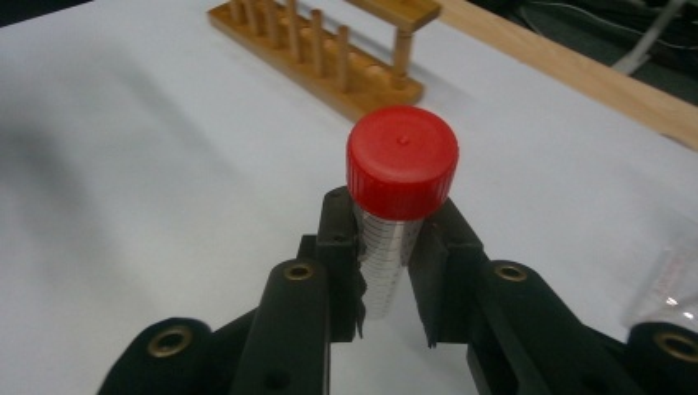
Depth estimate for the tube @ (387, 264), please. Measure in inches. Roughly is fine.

Roughly 3 inches.

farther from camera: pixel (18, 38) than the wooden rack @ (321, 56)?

Yes

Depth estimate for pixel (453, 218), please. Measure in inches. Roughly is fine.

I'd estimate 3 inches.

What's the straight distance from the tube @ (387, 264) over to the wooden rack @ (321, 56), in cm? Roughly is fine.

Just about 25 centimeters.

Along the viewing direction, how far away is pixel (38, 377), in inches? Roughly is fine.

Approximately 7 inches.

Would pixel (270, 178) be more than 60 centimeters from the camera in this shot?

No

